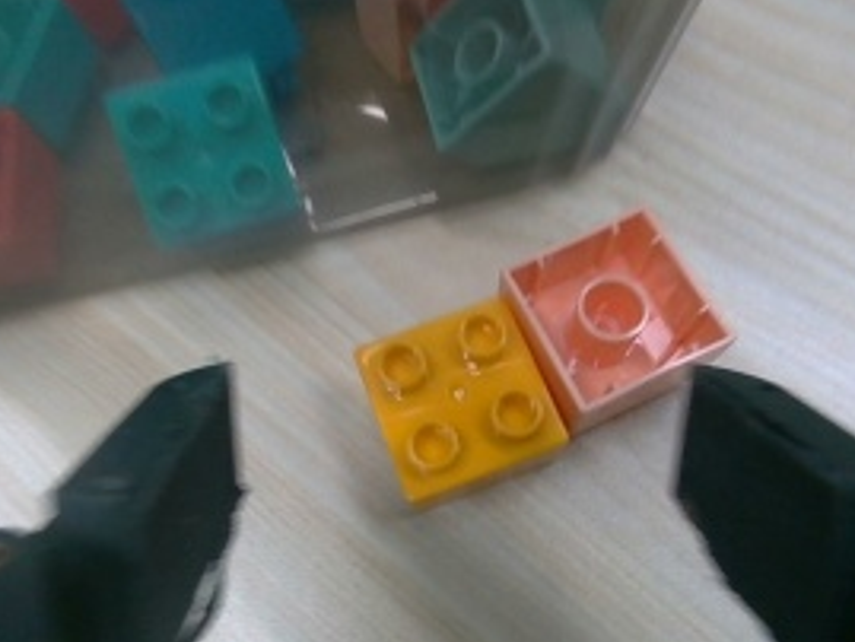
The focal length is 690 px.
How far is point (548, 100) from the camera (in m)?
0.130
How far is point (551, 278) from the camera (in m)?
0.134
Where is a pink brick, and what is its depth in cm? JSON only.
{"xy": [618, 313], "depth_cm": 13.2}
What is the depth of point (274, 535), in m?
0.143
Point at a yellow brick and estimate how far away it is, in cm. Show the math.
Pixel: (462, 398)
Opposite edges: (381, 429), (539, 371)
Size in the image = √((539 - 381)² + (429 - 371)²) = 168 px
Physical size ≈ 3.1 cm
Depth = focal length × physical size / size in the image = 690 × 3.1 / 168 = 12.7 cm
